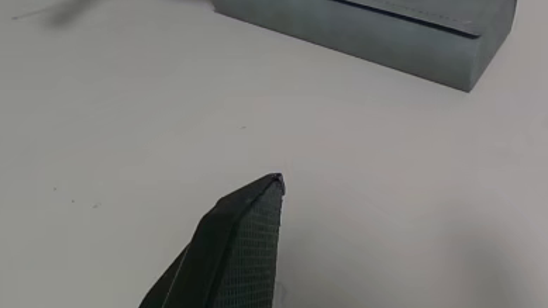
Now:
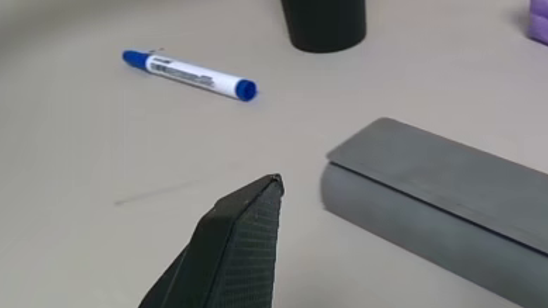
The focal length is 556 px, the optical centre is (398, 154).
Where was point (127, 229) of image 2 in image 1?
[29, 39]
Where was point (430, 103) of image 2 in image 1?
out of view
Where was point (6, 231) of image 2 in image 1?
out of view
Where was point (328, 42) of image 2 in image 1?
out of view
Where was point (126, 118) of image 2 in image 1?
out of view
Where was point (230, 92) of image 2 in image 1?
out of view
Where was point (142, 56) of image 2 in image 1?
out of view
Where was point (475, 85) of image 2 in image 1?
out of view
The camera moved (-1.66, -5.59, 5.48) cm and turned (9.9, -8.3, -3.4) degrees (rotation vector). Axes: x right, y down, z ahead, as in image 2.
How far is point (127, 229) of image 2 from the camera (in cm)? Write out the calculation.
Match in image 1: (29, 39)
Lens distortion: too large to triangulate
Depth ≈ 27.5 cm
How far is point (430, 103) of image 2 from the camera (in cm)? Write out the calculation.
Match in image 1: out of view, so can't triangulate
Depth ≈ 35.5 cm
